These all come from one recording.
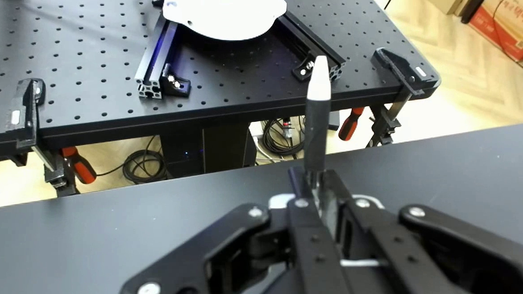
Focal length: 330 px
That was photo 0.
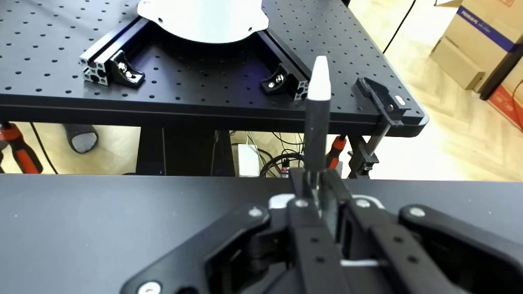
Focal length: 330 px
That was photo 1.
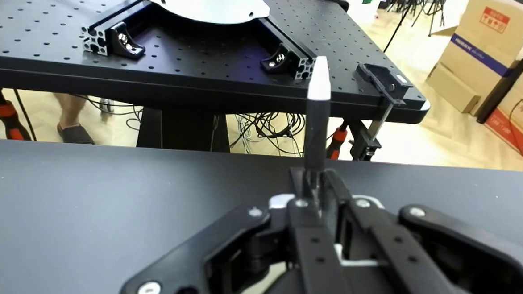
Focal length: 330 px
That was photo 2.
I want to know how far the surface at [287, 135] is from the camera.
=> 159.1 centimeters
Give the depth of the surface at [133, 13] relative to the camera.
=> 41.8 centimeters
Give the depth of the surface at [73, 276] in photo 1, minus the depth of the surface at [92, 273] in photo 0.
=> -5.4 centimeters
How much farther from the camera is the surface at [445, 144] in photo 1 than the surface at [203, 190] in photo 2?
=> 148.8 centimeters
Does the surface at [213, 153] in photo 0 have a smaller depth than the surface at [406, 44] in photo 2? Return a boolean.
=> true
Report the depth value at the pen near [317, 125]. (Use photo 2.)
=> 15.9 centimeters
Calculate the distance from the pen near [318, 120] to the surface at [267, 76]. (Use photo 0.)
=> 32.3 centimeters
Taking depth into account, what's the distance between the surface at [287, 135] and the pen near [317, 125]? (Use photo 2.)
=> 143.7 centimeters
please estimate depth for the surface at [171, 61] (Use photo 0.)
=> 45.9 centimeters
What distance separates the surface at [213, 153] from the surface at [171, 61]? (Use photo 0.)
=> 20.0 centimeters
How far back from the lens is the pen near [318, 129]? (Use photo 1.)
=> 16.2 centimeters
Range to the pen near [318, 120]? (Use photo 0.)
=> 16.1 centimeters
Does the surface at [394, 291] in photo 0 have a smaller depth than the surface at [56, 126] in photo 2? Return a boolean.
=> true
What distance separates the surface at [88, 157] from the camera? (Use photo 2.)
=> 35.1 centimeters
